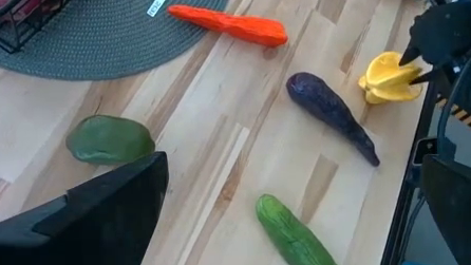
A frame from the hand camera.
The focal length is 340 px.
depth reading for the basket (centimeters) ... 32.8
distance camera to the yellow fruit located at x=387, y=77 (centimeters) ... 44.6
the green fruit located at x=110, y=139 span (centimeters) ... 7.7
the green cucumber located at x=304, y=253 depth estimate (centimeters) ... 36.6
